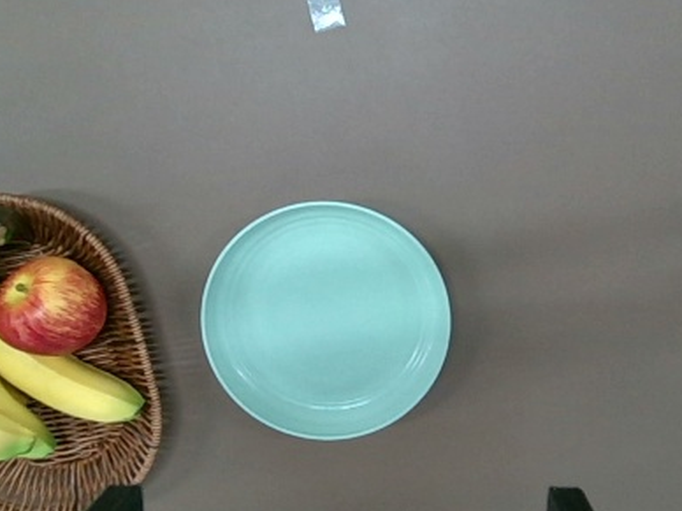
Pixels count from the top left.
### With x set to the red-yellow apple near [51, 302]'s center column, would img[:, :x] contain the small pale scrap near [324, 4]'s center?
no

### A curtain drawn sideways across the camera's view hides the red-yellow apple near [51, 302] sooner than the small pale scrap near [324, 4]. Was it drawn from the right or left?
left

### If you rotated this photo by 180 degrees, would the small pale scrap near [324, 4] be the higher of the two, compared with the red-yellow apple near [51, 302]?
no

